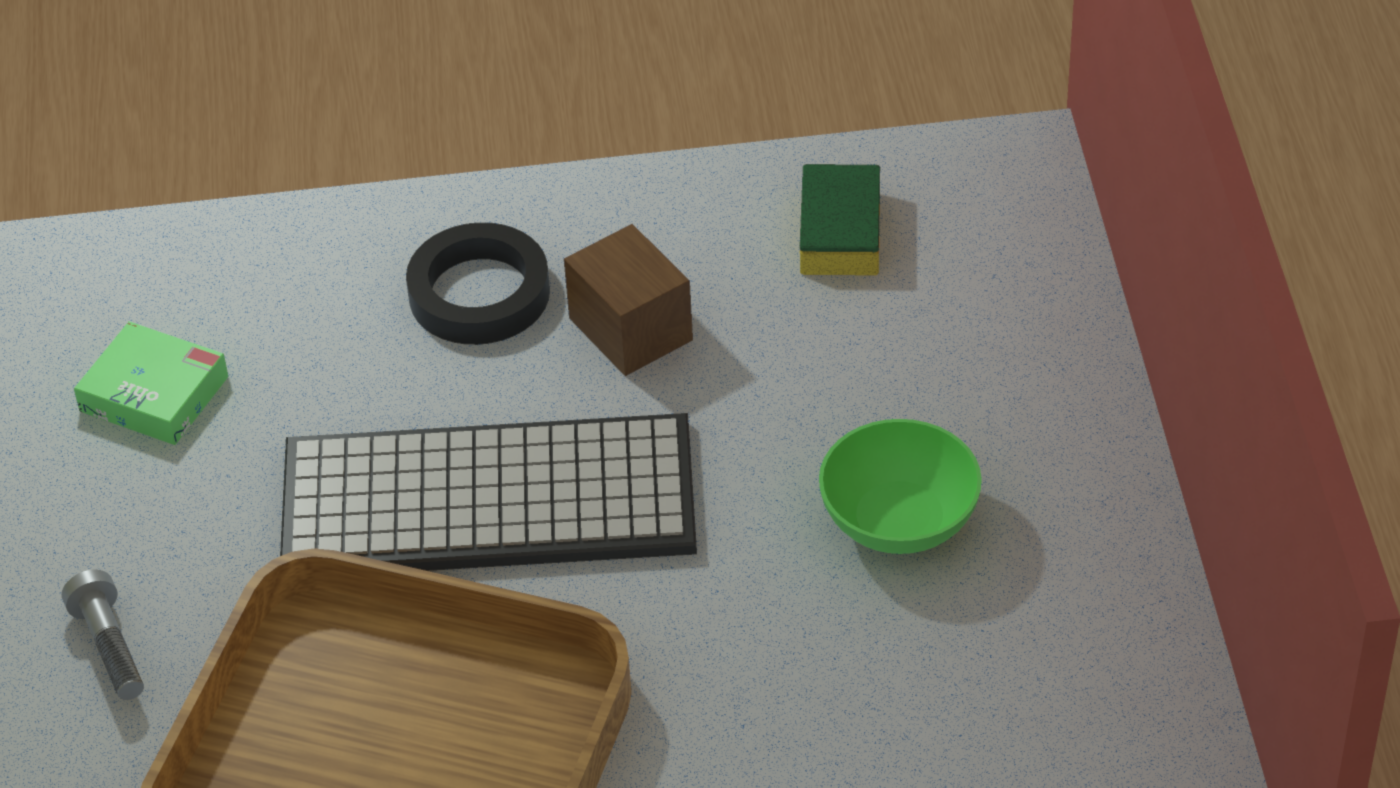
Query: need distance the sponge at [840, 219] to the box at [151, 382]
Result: Approximately 0.55 meters.
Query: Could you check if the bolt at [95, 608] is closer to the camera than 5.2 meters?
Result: yes
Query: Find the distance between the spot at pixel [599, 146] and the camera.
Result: Depth: 3.55 meters.
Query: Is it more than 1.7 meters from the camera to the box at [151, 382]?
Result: yes
